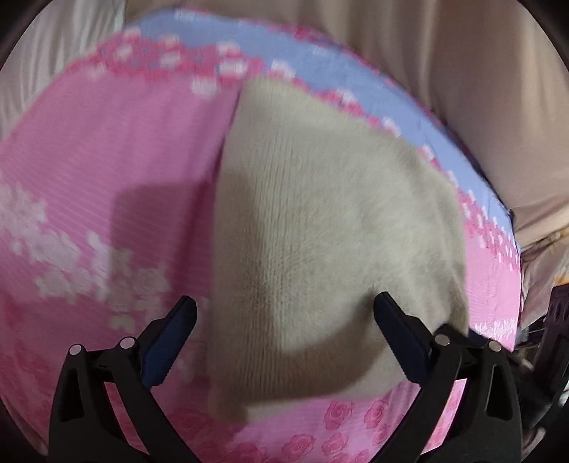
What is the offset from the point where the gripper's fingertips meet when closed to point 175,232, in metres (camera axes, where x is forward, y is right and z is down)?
(0.003, -0.072, -0.037)

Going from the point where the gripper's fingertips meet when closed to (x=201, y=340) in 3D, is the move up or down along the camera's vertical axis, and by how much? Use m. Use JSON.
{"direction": "down", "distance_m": 0.030}

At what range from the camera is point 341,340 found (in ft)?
0.37

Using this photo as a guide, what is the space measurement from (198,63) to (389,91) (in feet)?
1.20

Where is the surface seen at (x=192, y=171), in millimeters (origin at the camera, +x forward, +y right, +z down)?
(148, -68, -48)

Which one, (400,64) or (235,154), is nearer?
(235,154)

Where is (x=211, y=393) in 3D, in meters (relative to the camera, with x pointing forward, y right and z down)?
(0.107, -0.045, 0.098)

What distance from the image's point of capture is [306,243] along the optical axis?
0.391 feet

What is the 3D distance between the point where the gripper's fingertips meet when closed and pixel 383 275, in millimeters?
66

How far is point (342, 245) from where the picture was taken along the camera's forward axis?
0.13 meters

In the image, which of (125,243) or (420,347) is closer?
(420,347)

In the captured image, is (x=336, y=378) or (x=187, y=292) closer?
(x=336, y=378)

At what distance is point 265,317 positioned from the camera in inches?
4.09

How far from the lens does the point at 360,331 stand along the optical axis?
11.7cm

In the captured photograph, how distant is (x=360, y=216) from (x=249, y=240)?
7.3cm

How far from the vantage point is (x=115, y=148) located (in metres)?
0.13

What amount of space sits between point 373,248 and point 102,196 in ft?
0.64

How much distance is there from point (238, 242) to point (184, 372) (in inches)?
3.61

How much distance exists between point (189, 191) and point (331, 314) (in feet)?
0.41

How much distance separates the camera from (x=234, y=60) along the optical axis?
0.650 feet

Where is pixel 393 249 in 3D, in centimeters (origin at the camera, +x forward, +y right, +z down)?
(14.0, 7.6, 0.9)

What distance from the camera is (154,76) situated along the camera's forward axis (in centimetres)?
15.7

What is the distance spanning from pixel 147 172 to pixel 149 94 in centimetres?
9.7

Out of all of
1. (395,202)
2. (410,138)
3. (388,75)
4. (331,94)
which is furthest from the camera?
(388,75)

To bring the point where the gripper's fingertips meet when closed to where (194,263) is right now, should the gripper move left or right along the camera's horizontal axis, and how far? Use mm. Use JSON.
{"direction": "left", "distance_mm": 58}

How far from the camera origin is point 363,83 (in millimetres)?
292

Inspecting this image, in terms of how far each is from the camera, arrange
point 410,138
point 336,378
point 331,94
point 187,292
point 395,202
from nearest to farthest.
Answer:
point 336,378 → point 187,292 → point 395,202 → point 331,94 → point 410,138
